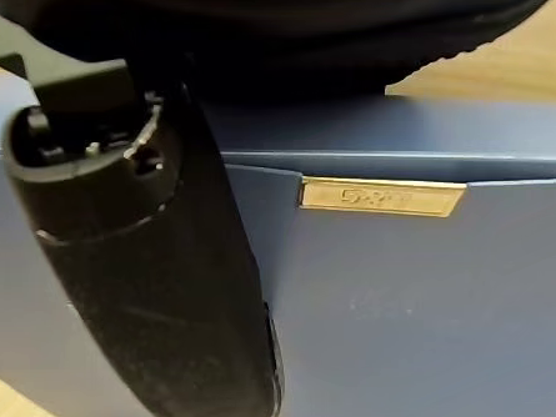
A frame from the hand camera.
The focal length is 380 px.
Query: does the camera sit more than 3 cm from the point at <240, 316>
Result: yes
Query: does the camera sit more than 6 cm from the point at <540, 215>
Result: yes
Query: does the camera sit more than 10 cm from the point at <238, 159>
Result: no
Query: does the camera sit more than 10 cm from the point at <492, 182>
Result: no
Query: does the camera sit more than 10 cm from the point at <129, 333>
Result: no
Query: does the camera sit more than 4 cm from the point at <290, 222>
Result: yes
